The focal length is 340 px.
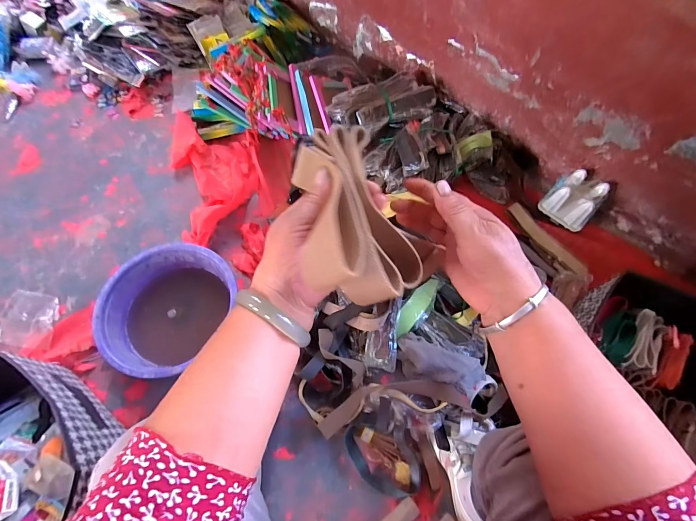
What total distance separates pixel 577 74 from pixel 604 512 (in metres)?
0.88

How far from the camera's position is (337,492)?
68.5cm

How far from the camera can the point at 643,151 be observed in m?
0.79

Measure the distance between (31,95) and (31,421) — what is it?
1.10 metres

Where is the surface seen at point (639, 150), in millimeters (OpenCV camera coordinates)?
(678, -257, 796)

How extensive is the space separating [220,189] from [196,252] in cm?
25.1

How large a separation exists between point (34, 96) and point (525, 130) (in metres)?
1.59

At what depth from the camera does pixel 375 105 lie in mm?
924

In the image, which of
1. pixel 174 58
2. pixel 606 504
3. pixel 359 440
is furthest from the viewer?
pixel 174 58

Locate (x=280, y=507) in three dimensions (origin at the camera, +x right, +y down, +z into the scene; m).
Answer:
(-0.132, 0.485, 0.671)

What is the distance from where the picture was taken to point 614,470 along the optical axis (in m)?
0.23

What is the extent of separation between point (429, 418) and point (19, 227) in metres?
1.16

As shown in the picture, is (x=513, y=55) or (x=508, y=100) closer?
(x=513, y=55)

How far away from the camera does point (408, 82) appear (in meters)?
0.96

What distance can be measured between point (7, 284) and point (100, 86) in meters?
0.73

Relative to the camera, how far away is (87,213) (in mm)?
955

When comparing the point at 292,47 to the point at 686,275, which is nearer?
the point at 686,275

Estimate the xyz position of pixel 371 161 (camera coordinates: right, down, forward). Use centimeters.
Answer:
(6.3, -26.0, 89.7)

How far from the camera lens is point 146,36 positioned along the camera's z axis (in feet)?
3.65

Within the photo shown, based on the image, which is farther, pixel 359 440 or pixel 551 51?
pixel 551 51

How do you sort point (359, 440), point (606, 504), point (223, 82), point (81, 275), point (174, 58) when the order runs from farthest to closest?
1. point (174, 58)
2. point (223, 82)
3. point (81, 275)
4. point (359, 440)
5. point (606, 504)

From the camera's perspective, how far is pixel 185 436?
0.23m

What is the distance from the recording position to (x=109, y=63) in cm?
113.0
